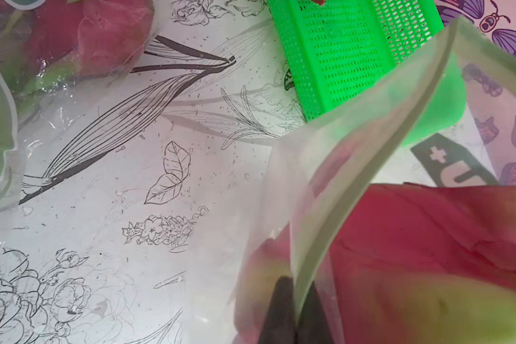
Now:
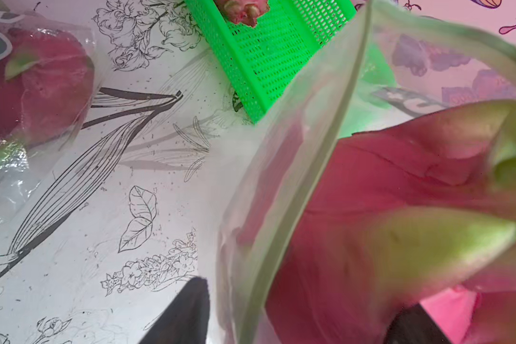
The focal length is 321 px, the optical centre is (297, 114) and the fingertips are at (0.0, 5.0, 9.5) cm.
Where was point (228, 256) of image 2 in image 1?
[251, 246]
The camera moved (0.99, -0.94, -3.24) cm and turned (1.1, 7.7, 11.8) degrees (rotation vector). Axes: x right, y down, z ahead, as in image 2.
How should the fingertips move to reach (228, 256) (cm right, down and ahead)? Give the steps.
Same point in image 1: (251, 246)
Lens distortion: small, but non-square pixels can throw off triangulation
Depth ≈ 10.7 cm
Right of the camera ≈ -2.3 cm
Down from the camera ≈ 4.4 cm
Offset = (right, down, depth) - fingertips = (-2.3, 4.4, 10.7) - (0.0, 5.0, 9.5) = (-2.3, -0.6, 1.2) cm
Between the fingers? maybe
